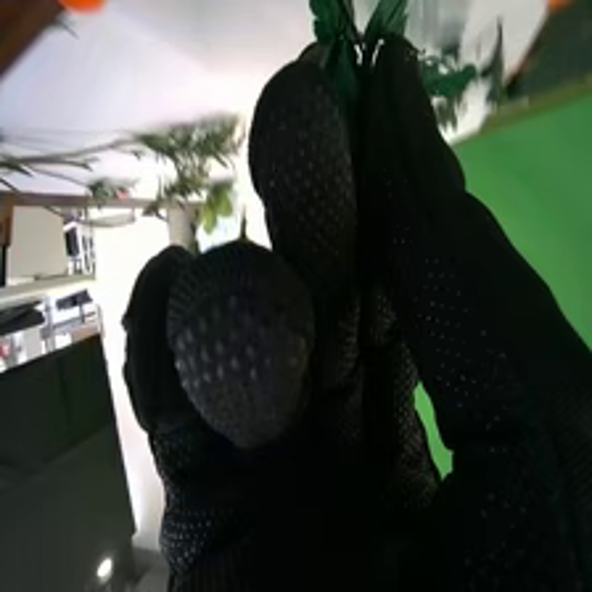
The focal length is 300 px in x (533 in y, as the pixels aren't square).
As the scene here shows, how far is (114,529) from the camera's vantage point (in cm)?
84.5

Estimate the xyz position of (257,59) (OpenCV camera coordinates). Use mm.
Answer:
(-19, -62, 139)

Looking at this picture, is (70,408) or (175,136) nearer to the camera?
(175,136)

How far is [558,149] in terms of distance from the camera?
3.378 ft

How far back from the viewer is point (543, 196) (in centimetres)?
105.9

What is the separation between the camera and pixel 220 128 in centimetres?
18.2

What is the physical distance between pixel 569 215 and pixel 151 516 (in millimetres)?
3879

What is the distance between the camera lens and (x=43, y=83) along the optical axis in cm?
11.5

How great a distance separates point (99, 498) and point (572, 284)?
1561 mm

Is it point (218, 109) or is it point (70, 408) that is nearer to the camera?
point (218, 109)

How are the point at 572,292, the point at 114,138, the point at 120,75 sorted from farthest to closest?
the point at 572,292 > the point at 114,138 > the point at 120,75

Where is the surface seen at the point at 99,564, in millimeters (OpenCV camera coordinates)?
(-540, 410, 799)

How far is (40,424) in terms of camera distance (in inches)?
28.24

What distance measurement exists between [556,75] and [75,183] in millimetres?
385

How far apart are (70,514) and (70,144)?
83.3 cm

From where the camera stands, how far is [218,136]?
0.184 metres

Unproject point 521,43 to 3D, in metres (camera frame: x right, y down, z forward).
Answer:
(0.143, -0.090, 0.190)

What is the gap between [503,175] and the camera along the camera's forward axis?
110.8 centimetres

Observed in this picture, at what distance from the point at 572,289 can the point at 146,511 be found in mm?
3885

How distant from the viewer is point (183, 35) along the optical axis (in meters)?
0.113

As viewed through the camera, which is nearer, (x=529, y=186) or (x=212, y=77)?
(x=212, y=77)

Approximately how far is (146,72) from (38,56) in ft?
0.114

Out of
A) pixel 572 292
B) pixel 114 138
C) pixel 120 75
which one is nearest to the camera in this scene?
pixel 120 75
